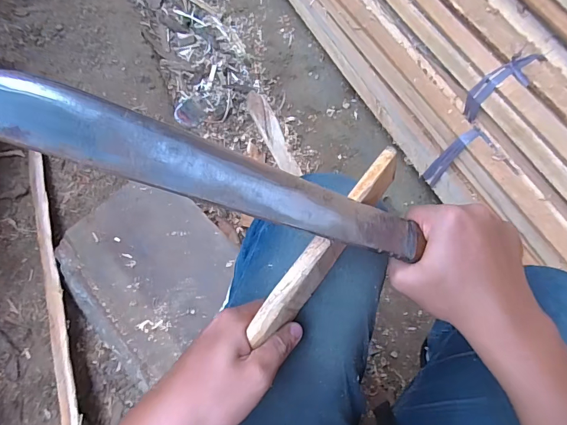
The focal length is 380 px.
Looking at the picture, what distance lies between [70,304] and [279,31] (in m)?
0.926

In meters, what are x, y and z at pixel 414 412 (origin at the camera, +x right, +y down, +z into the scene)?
(0.146, 0.224, 0.426)

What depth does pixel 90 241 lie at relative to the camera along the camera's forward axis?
0.818 metres

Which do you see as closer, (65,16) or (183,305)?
(183,305)

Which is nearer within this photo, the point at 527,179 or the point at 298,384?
the point at 298,384

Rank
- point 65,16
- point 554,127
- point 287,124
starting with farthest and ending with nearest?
1. point 65,16
2. point 287,124
3. point 554,127

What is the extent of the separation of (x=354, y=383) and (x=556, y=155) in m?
0.507

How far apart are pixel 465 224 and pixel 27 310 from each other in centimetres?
92.3

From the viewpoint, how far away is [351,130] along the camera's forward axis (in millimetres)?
1007

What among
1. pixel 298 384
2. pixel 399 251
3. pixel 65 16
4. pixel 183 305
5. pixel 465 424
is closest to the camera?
pixel 399 251

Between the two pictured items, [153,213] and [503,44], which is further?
[153,213]

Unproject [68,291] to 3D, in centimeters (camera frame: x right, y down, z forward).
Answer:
(-46.6, 17.1, 82.8)

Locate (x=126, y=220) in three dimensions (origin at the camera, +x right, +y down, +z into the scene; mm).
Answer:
(-341, 17, 826)

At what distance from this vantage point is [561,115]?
2.046 ft

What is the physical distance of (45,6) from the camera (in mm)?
1224

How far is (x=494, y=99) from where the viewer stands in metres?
0.670

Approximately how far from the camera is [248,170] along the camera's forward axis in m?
0.251

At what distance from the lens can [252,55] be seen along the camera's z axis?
1.187m

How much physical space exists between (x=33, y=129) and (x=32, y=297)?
816 mm

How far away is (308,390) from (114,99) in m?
1.015

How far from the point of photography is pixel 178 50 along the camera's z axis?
1197 millimetres

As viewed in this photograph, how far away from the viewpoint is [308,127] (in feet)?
3.481

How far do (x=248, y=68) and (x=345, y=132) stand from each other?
0.391 metres
